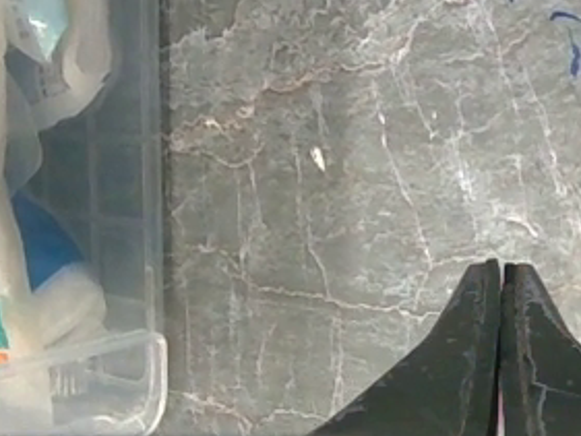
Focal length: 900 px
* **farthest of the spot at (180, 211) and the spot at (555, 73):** the spot at (180, 211)
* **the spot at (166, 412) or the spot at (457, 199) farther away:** the spot at (166, 412)
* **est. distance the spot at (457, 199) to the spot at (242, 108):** 6.4 cm
